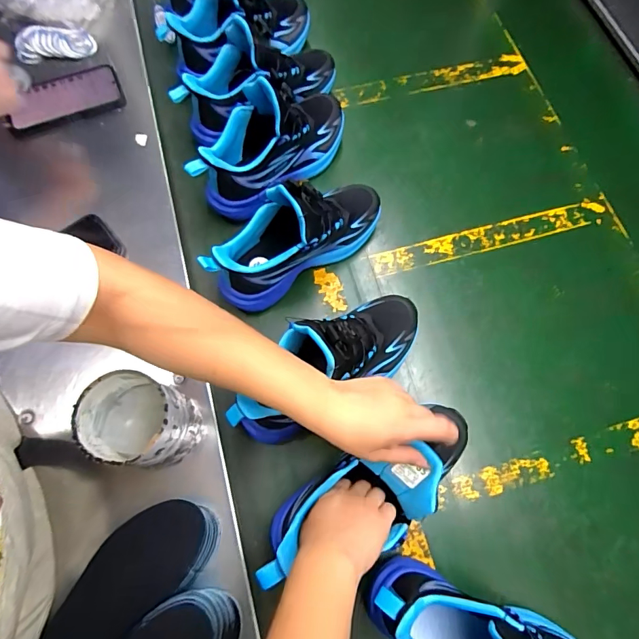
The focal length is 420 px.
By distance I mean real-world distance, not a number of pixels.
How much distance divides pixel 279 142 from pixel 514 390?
1.394 ft

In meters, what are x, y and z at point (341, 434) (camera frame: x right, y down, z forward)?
(0.018, 0.095, 0.350)

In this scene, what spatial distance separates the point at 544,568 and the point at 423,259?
1.272ft

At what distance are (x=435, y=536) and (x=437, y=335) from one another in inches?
9.22

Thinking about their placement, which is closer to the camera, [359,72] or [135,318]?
[135,318]

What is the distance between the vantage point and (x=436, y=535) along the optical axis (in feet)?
1.555

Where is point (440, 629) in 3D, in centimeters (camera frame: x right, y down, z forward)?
(12.1, 31.1, 42.2)

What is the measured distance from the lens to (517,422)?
19.82 inches

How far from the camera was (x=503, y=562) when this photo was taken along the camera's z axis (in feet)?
1.498

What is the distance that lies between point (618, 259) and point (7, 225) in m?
0.687

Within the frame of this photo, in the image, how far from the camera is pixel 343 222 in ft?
1.707

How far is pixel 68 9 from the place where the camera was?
0.670 meters

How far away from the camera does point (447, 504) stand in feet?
1.588

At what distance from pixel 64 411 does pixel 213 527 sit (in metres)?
0.230

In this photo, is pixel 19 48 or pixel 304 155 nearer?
pixel 304 155

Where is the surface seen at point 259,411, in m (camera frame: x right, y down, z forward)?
(-0.058, 0.089, 0.409)

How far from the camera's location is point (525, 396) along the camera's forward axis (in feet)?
1.679

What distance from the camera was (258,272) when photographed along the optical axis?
0.475 meters

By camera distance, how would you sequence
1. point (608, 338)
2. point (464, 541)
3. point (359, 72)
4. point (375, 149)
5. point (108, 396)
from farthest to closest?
1. point (359, 72)
2. point (375, 149)
3. point (608, 338)
4. point (464, 541)
5. point (108, 396)

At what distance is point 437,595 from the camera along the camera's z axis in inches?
14.96

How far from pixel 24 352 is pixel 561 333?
2.175 ft

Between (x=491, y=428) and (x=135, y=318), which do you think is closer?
(x=135, y=318)

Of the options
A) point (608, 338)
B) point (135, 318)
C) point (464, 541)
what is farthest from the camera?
point (608, 338)
